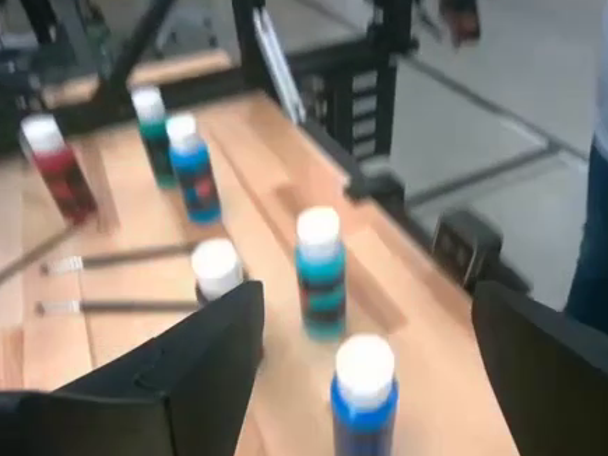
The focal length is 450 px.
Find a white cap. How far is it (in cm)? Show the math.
Location: (365, 357)
Endpoints: (365, 335), (365, 410)
Span in the image = 410 − 335 = 75 px
Actual span ≈ 3.4 cm
Distance = focal length × actual span / span in the image = 450 × 3.4 / 75 = 20.4 cm
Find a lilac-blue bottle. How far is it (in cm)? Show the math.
Location: (365, 385)
Endpoints: (331, 401), (396, 401)
Span in the image = 396 − 331 = 65 px
Actual span ≈ 3.1 cm
Distance = focal length × actual span / span in the image = 450 × 3.1 / 65 = 21.5 cm
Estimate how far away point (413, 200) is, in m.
1.735
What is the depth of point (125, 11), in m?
2.915
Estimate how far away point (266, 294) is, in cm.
37.2
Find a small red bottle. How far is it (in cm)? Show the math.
Location: (51, 154)
Endpoints: (30, 117), (86, 217)
Span in the image = √((86 − 30)² + (217 − 117)²) = 115 px
Actual span ≈ 10.4 cm
Distance = focal length × actual span / span in the image = 450 × 10.4 / 115 = 40.7 cm
